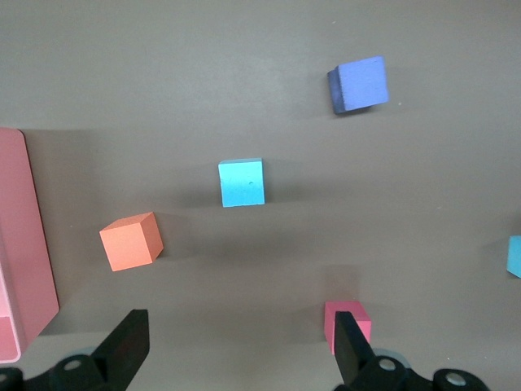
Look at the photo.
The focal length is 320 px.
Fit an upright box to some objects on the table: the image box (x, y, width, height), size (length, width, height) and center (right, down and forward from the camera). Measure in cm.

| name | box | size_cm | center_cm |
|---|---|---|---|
| blue cube | [328, 56, 61, 58] | [6.5, 5.8, 6.5] | [12.8, -14.8, 43.3] |
| orange cube | [100, 212, 64, 59] | [6.8, 6.5, 6.2] | [-18.7, 6.3, 47.1] |

